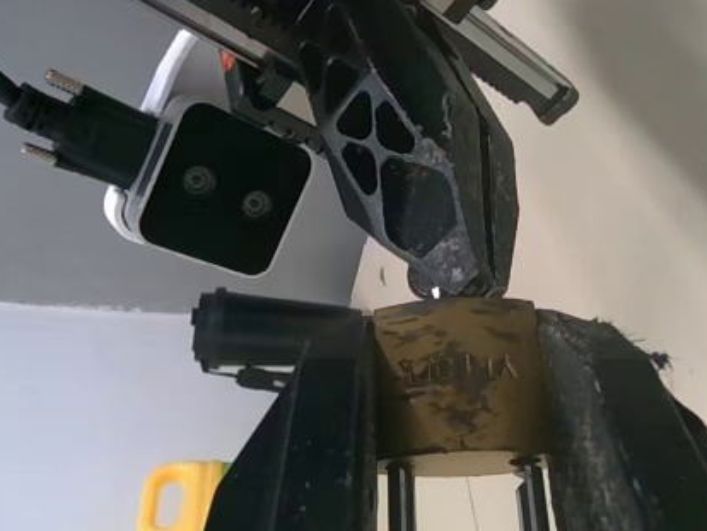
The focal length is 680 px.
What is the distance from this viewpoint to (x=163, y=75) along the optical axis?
166 mm

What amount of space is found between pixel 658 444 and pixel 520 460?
0.091ft

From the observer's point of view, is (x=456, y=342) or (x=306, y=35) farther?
(x=306, y=35)

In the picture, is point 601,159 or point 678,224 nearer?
point 678,224

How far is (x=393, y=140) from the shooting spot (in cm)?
11.8

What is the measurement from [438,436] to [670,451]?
0.031 meters

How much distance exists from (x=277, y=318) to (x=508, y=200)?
58.4 cm

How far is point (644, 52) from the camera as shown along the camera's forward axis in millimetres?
233

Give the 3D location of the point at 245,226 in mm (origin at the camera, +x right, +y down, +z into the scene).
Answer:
(-28, -10, 176)

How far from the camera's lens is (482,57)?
16.3 cm

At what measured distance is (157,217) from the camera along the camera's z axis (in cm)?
16.8

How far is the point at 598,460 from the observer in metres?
0.068

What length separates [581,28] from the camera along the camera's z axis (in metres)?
0.282

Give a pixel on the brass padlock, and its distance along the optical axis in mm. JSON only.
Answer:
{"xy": [456, 381], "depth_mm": 88}

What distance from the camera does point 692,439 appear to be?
6.4 cm

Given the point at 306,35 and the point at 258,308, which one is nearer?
the point at 306,35

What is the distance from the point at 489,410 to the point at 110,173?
0.381 feet

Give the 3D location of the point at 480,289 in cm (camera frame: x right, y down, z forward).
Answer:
(2.0, 0.4, 10.7)
